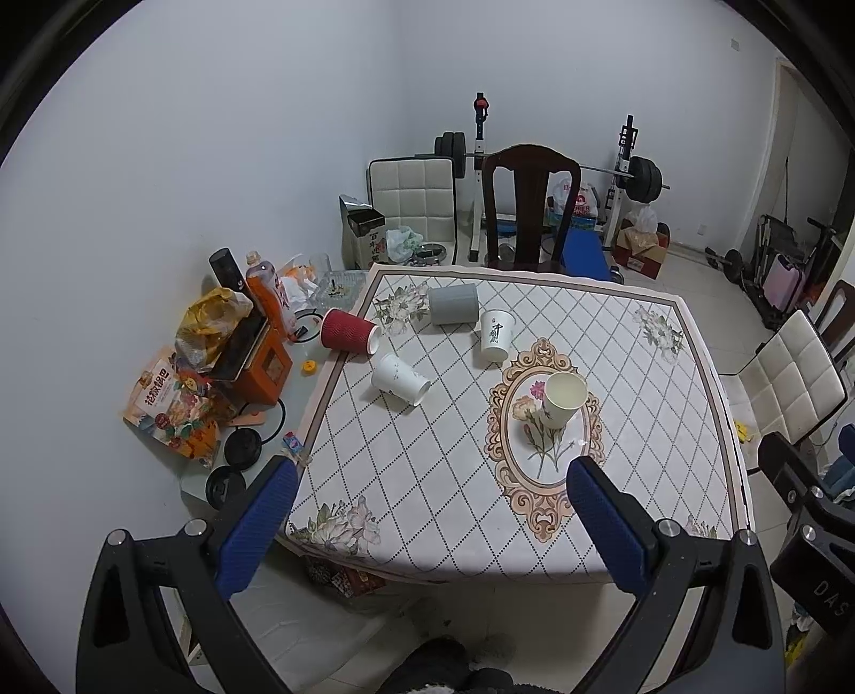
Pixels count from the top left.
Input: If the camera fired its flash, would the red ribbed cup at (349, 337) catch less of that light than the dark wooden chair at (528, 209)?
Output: no
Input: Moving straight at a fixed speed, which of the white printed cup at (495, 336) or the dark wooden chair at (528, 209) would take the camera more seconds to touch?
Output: the dark wooden chair
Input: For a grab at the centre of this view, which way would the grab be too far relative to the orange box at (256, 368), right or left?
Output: right
